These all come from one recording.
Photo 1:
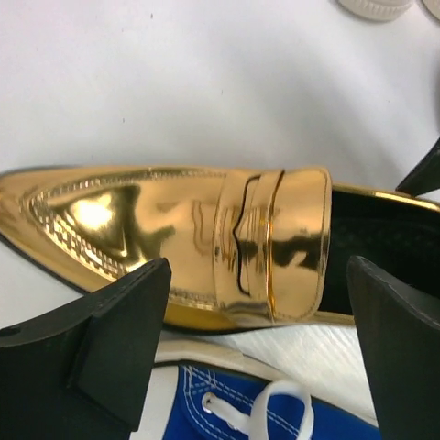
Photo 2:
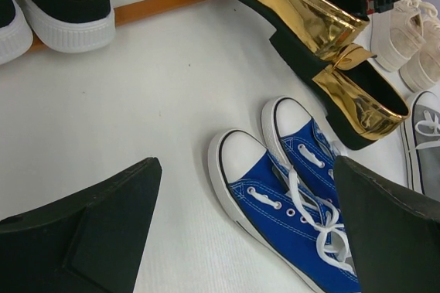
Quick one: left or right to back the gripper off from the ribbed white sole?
right

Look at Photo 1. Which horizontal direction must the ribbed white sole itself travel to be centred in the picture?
left

